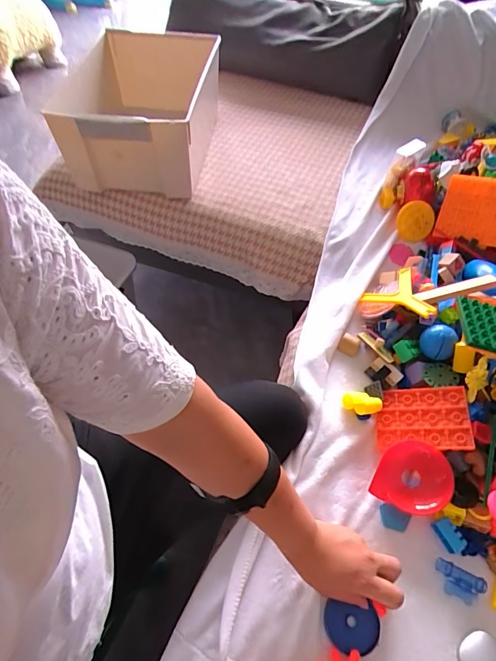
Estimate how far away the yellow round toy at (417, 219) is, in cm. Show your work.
Opposite edges: (415, 200), (415, 243)
Actual size ≈ 9.1 cm
Size in pixels = 243 - 200 = 43 px
Focal length ≈ 390 px
Distance = focal length × actual size / size in pixels = 390 × 9.1 / 43 = 82.5 cm
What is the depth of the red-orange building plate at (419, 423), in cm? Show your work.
Opposite edges: (375, 423), (471, 421)
Actual size ≈ 14.1 cm
Size in pixels = √((471 - 375)² + (423 - 421)²) = 96 px
Distance = focal length × actual size / size in pixels = 390 × 14.1 / 96 = 57.3 cm
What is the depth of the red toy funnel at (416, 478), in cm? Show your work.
Opposite edges: (379, 460), (452, 497)
Actual size ≈ 11.0 cm
Size in pixels = √((452 - 379)² + (497 - 460)²) = 82 px
Distance = focal length × actual size / size in pixels = 390 × 11.0 / 82 = 52.3 cm
